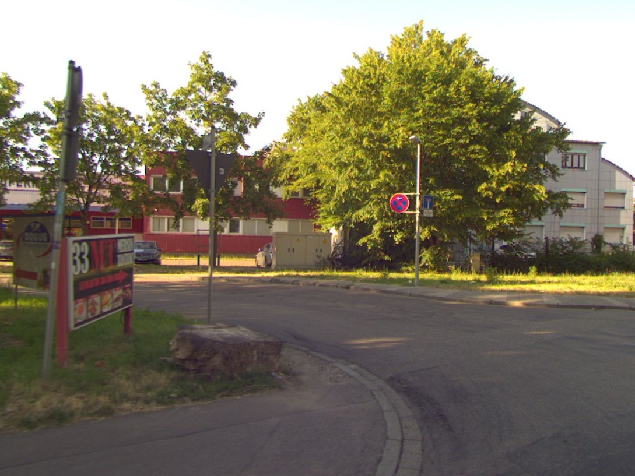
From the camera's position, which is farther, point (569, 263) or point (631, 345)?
point (569, 263)

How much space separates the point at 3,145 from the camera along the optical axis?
25640mm

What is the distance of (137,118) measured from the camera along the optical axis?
27435 mm

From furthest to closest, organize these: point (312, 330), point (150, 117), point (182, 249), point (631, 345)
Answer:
point (182, 249)
point (150, 117)
point (312, 330)
point (631, 345)

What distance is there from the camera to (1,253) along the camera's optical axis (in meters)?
40.2

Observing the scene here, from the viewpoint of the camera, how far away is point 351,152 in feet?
80.1

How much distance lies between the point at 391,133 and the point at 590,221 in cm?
3753

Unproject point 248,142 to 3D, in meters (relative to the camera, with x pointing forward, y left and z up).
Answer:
(28.22, 3.38, 4.50)

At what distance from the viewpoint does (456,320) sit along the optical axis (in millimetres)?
11415

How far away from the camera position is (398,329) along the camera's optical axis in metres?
10.2

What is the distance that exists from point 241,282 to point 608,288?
37.2 feet

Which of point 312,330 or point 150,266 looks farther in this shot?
point 150,266

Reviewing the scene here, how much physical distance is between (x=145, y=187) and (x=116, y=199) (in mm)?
1787

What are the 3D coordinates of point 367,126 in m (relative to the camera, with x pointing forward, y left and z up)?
(23.51, -1.99, 4.32)

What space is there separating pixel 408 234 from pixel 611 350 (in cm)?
1973

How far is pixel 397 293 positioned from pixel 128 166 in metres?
17.4

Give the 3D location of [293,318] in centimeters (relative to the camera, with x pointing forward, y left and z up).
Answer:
(1132, 48, -153)

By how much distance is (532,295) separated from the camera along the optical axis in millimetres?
15280

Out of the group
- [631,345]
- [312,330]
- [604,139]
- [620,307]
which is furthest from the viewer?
[604,139]

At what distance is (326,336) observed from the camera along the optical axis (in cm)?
951

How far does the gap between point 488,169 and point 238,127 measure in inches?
461

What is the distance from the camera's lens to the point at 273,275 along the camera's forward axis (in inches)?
854

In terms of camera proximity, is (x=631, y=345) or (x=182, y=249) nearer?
(x=631, y=345)
